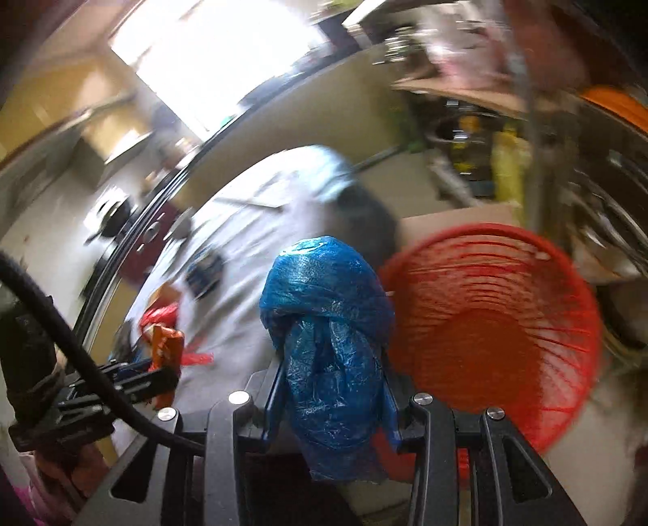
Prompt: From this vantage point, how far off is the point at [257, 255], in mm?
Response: approximately 332 mm

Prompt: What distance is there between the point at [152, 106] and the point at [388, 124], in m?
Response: approximately 1.926 m

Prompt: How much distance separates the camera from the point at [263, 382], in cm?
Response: approximately 9.1 cm

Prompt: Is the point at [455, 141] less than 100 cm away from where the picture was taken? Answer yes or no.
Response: yes

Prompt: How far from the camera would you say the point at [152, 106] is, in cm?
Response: approximately 128.3 cm

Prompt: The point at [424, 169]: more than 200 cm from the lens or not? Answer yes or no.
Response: no

